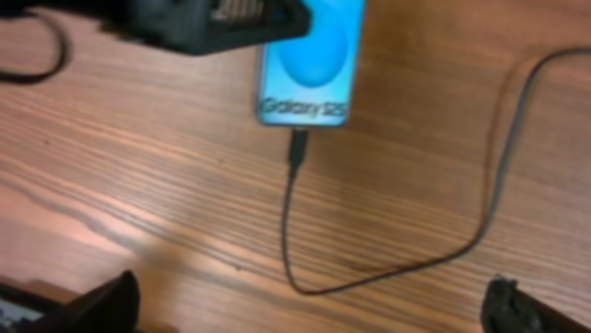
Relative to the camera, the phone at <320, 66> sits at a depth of 9 inches.
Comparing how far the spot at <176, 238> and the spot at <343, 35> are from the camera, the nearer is the spot at <343, 35>.
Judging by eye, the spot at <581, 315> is 12 inches from the camera.
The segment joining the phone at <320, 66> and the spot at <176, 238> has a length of 10 inches.
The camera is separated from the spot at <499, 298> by 3 inches.
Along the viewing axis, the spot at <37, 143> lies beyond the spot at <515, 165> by 4 inches.
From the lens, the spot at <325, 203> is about 13 inches away.
